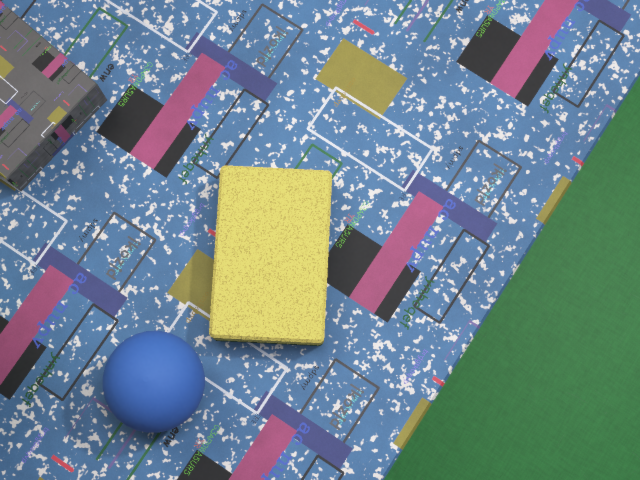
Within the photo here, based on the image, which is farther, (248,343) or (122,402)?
(248,343)

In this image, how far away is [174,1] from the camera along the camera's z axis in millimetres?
731

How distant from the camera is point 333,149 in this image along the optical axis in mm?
713

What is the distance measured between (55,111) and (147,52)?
8.3cm

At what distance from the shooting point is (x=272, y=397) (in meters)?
0.683

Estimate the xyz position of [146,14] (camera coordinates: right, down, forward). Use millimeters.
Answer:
(-121, -157, 729)

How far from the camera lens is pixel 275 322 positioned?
0.664 metres

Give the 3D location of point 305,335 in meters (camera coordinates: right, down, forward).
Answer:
(-0.009, 0.060, 0.662)

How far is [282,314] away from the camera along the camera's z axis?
66.4cm

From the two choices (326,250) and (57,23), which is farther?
(57,23)

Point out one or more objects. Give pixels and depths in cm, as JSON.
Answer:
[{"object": "sponge", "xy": [271, 256], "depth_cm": 67.1}]

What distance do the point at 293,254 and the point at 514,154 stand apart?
0.169m

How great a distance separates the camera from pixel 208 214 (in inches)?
27.72

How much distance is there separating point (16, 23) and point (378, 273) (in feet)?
0.954

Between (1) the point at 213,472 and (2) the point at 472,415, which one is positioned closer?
(1) the point at 213,472

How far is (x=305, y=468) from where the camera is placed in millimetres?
675

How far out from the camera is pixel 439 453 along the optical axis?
4.665ft

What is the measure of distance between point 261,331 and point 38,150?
188 millimetres
